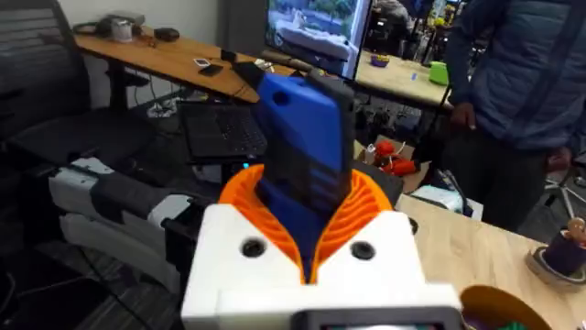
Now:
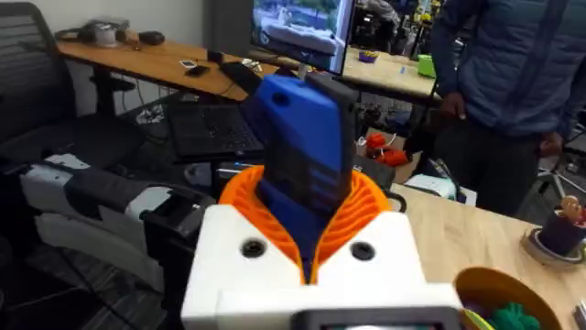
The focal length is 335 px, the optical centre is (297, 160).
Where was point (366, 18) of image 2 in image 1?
[380, 22]
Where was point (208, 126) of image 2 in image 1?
[221, 129]
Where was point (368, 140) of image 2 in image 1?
[377, 148]
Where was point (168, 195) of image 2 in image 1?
[188, 204]
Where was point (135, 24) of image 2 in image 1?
[149, 20]
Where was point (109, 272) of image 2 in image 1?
[117, 263]
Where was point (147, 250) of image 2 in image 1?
[166, 256]
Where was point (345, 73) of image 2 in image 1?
[357, 78]
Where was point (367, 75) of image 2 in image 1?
[378, 80]
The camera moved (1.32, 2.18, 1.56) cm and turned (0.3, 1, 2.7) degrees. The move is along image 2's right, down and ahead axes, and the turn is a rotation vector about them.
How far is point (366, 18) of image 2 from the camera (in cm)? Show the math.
In image 1: (380, 22)
Lens distortion: small
Corrected for the turn = (380, 22) rotated by (-0.3, -1, -2.7) degrees = (367, 21)
Shift in y = 21 − 18 = 3 px, too small to triangulate
Depth by eye ≈ 309.1 cm
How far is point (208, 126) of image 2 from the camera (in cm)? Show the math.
In image 1: (221, 129)
Lens distortion: small
Corrected for the turn = (221, 129) rotated by (-0.3, -1, -2.7) degrees = (214, 134)
Shift in y = 134 − 126 = 8 px, too small to triangulate
Depth by eye ≈ 101.2 cm
